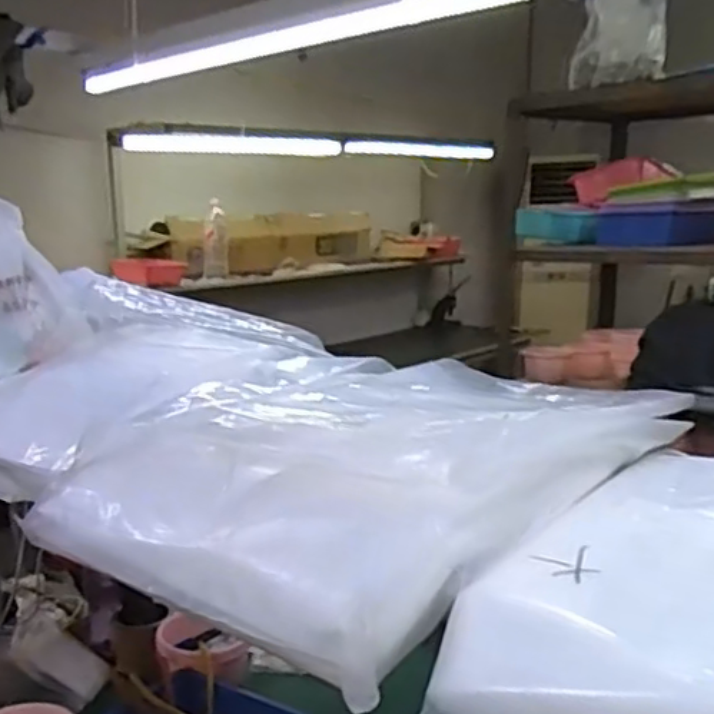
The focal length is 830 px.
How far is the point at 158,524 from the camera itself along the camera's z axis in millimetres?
601

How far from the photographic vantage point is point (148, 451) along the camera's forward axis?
66.9 centimetres

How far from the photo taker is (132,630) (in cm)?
123.5

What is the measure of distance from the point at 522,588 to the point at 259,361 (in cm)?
46.5

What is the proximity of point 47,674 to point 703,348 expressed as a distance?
3.364ft

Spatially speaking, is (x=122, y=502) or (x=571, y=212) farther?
(x=571, y=212)

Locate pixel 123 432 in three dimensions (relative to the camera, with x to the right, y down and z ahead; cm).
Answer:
(-20.3, 6.8, 69.9)

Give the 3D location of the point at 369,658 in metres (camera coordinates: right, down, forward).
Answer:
(0.007, 0.176, 0.461)

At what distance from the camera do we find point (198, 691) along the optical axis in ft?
3.61

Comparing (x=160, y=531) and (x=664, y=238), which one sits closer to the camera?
(x=160, y=531)

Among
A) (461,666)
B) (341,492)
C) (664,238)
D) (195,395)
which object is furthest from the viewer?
(664,238)

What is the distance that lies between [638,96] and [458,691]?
1.81 metres

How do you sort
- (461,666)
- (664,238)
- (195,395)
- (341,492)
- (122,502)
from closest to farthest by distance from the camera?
(461,666) < (341,492) < (122,502) < (195,395) < (664,238)

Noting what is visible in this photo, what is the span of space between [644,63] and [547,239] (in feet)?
1.52

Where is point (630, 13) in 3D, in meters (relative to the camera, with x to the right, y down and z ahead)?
(0.604, -0.754, 2.061)

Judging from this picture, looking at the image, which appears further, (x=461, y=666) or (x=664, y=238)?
(x=664, y=238)

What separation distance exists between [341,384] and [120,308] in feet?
1.19

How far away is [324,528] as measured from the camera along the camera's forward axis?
535mm

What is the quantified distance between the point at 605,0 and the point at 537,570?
186.5 cm

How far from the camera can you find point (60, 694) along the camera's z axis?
1136mm

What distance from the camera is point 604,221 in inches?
83.34

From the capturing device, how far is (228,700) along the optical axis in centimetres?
106.2

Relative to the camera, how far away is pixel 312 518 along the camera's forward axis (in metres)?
0.55
